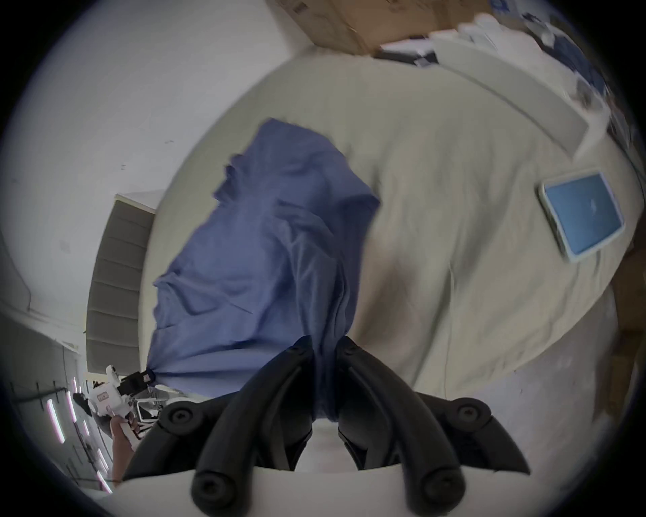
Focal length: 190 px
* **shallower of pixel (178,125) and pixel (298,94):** pixel (298,94)
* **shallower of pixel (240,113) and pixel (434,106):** pixel (434,106)
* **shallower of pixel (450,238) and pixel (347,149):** pixel (450,238)
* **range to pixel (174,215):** 54.2 centimetres
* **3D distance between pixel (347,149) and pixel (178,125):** 114.2 centimetres
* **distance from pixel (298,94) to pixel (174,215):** 56.6 centimetres
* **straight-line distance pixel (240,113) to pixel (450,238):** 73.1 centimetres
